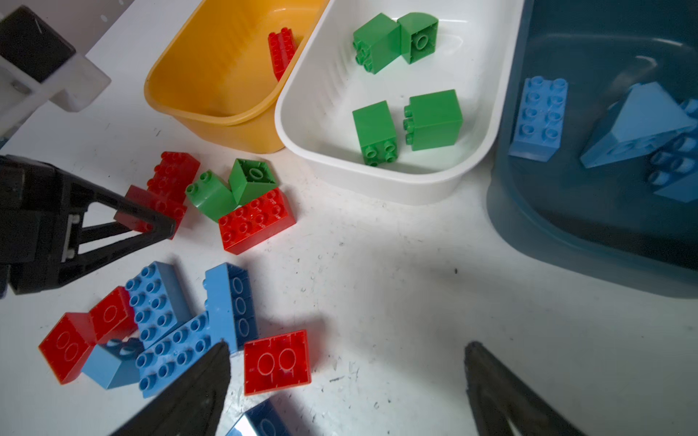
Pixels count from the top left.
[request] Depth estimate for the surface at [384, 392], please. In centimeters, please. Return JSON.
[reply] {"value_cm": 17.1}
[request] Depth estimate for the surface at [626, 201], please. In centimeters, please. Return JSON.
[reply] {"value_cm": 18.0}
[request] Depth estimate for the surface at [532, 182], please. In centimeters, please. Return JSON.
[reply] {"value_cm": 19.8}
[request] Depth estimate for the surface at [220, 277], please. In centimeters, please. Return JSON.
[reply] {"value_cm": 19.3}
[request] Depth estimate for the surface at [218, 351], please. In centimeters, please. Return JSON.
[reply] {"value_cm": 8.6}
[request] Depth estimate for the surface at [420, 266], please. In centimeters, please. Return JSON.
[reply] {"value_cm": 19.7}
